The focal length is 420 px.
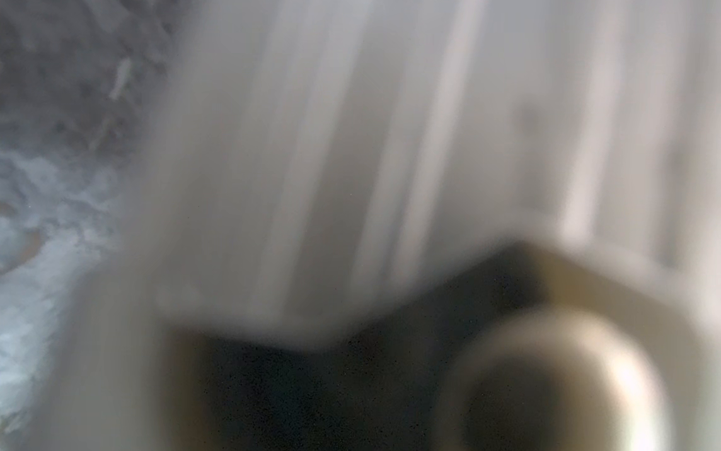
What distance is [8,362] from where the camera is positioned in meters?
0.10

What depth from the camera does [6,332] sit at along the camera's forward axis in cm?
9.3

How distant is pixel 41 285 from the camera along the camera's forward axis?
0.10m

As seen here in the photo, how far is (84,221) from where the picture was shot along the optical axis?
97mm
